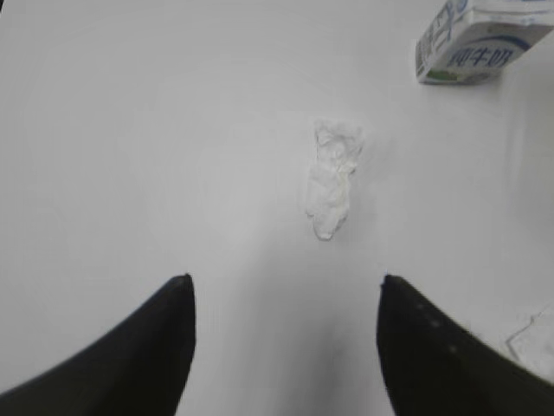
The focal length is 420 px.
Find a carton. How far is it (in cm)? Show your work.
Position in the image: (475, 42)
Edges: (417, 42), (538, 42)
Size in the image = 538 - 417 = 121 px
Actual size: about 9.2 cm
Distance from the camera = focal length * actual size / size in the image = 420 * 9.2 / 121 = 31.9 cm
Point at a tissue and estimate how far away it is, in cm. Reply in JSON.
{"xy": [331, 178], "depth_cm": 35.1}
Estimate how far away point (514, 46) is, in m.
0.32
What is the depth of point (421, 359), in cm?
8.9
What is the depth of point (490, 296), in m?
0.36
